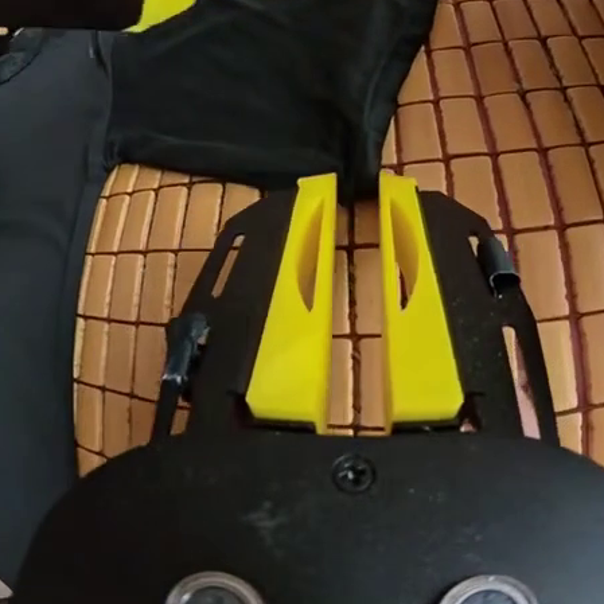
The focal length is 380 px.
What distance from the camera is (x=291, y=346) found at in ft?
0.250

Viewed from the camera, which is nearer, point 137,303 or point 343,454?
point 343,454

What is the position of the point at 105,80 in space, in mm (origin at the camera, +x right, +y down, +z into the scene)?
(-177, -173, 263)

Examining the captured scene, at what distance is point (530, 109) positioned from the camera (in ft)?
0.498

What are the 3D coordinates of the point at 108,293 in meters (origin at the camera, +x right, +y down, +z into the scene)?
(-0.117, 0.001, 0.220)

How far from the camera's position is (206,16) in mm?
232

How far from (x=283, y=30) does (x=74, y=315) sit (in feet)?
0.768

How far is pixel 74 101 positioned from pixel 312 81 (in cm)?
23.2

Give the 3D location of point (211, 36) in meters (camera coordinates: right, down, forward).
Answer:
(-0.074, -0.187, 0.227)

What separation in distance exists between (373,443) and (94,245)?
0.235 metres

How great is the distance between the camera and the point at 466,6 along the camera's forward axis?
16.9 cm

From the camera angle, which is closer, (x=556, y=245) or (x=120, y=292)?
(x=556, y=245)

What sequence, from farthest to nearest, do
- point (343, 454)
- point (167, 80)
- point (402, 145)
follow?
1. point (167, 80)
2. point (402, 145)
3. point (343, 454)

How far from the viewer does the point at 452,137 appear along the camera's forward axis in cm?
16.5

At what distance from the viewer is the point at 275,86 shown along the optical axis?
0.204m

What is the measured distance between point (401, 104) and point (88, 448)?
272mm

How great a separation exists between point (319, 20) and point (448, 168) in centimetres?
14.0

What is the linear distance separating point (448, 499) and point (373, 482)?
11mm

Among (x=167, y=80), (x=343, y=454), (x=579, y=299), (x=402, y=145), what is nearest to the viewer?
(x=343, y=454)

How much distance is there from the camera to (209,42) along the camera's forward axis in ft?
0.745

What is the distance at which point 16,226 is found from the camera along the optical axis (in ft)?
0.877

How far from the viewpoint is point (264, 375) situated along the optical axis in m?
0.073

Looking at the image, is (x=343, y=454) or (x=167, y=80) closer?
(x=343, y=454)
